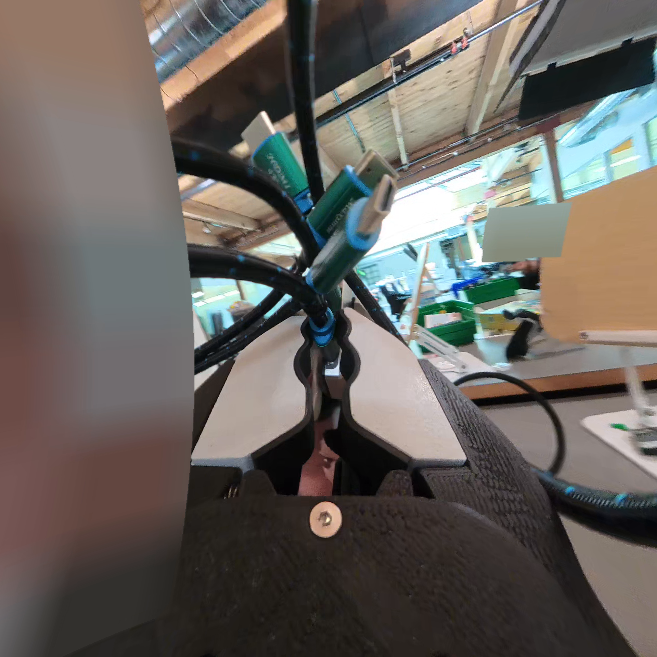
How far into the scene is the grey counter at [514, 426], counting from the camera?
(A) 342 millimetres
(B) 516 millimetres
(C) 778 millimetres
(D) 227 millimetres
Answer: B
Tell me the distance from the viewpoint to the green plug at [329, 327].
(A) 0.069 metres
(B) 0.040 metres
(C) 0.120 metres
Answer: C
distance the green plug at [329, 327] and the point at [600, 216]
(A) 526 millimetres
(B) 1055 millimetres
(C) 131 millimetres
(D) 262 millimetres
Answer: A
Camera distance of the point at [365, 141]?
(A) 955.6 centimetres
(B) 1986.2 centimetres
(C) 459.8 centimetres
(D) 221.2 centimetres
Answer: C
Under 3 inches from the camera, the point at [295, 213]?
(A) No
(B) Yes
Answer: A
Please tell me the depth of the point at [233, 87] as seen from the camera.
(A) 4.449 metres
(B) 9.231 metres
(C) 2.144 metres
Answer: C
